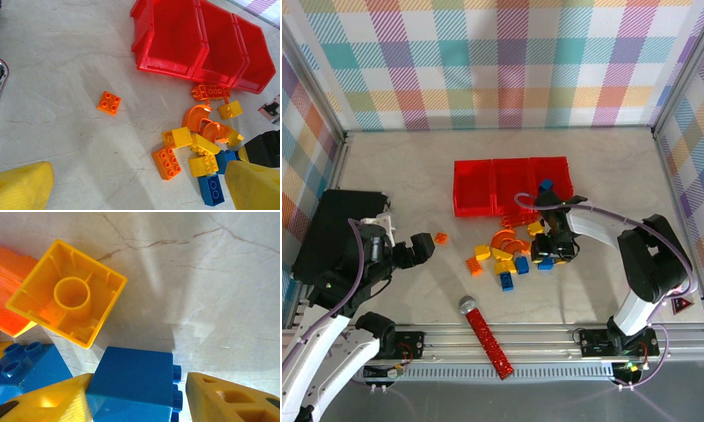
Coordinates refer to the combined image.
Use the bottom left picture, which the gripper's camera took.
Input: So how far away from us is the upturned yellow brick at 66,308 in this picture, in cm?
Output: 6.3
Input: Estimate the camera's range to the spot at 43,247. In cm, please.
Output: 7.7
Input: Estimate depth: the blue brick at 131,380. In cm, please.
Output: 7.9
Input: How far is the spot at 275,321 from me, looking through this camera, in cm?
Output: 7.6
Input: If I drew a straight line from the spot at 226,285 to the upturned yellow brick at 66,308, how long would it be, in cm?
Output: 6.5
Input: Judge whether the spot at 172,231 lies more than 4 centimetres away from the camera. Return a boolean.
Output: true
